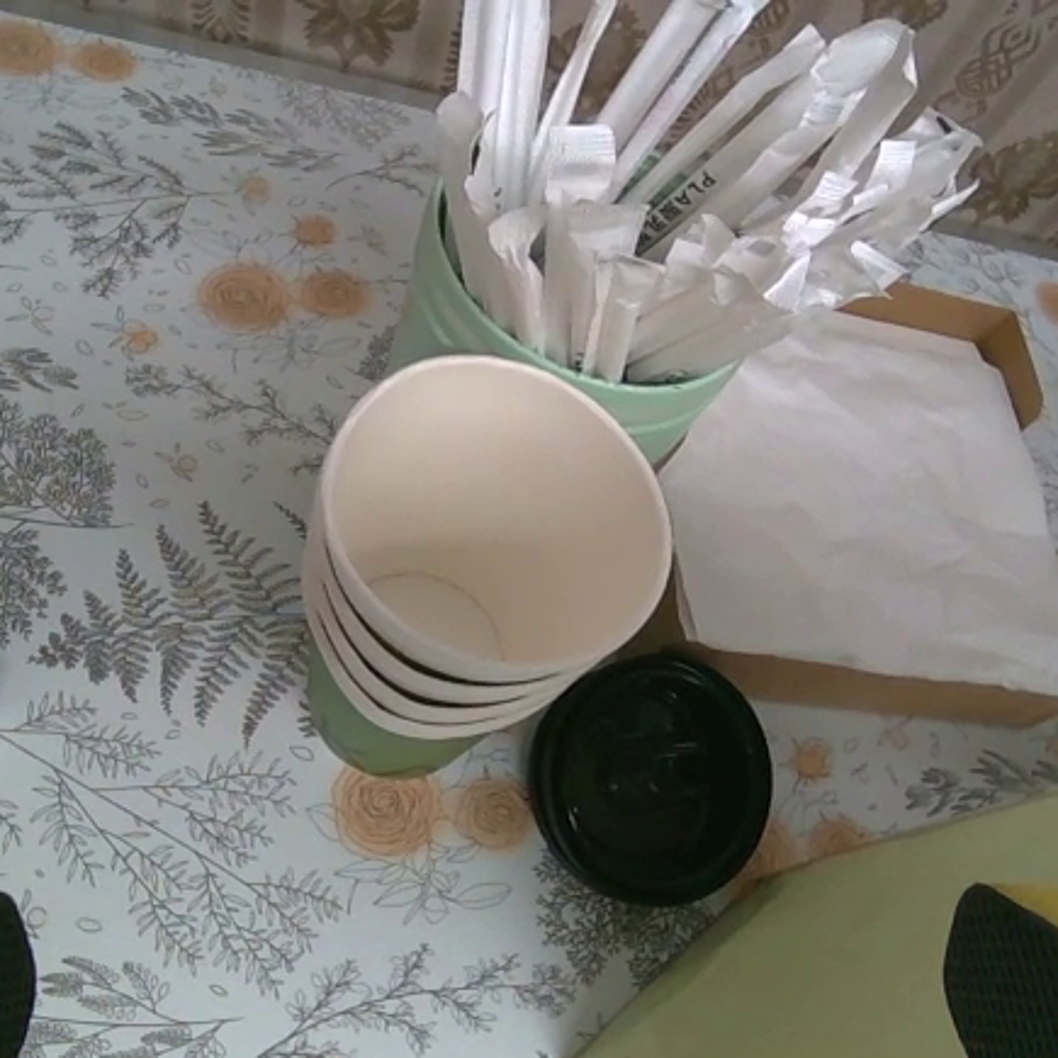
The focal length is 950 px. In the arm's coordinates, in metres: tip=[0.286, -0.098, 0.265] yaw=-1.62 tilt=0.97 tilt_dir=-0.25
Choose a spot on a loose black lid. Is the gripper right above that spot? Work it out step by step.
Loose black lid: pixel (650, 774)
Where the gripper would land: (277, 1039)
Gap right in the image ≈ 0.131 m
Gap up in the image ≈ 0.091 m
Image right, in the arm's axes = (cos(yaw), sin(yaw)) = (cos(-1.62), sin(-1.62)) = (-0.049, -0.999)
Image up, in the arm's axes = (-sin(yaw), cos(yaw)) = (0.999, -0.049)
Move = gap right * image right + gap up * image up = 0.131 * (-0.049, -0.999) + 0.091 * (0.999, -0.049) = (0.084, -0.135) m
New position = tip + move = (0.286, -0.098) + (0.084, -0.135) = (0.370, -0.233) m
Distance to move = sqrt(0.084^2 + (-0.135)^2) = 0.159 m
Lined up (within 0.02 m)? 0.159 >= 0.02, so no
